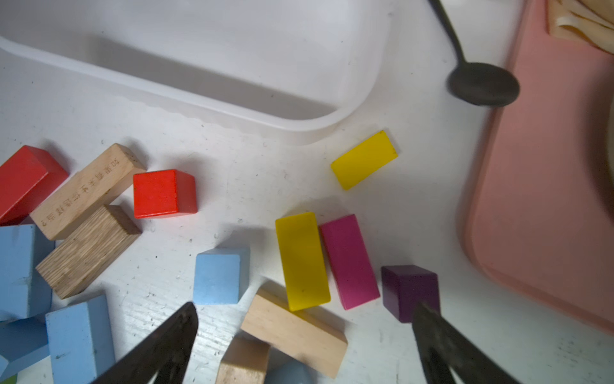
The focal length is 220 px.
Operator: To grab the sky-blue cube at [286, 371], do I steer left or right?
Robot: Left
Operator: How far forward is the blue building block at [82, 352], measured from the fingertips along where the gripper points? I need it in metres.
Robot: 0.021 m
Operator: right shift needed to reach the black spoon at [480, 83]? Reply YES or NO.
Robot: YES
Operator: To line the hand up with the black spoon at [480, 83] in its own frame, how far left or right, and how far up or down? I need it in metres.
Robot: 0.146 m right; 0.082 m up
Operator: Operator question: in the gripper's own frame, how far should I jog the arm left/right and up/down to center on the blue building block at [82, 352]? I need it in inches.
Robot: 6.0 in left; 2.7 in down
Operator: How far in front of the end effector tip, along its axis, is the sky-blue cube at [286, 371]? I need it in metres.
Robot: 0.022 m
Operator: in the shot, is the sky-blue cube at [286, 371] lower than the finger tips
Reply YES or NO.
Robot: YES
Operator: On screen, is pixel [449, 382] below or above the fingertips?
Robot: Below
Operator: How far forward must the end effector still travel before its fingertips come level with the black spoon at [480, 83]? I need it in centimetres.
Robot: 13.7 cm
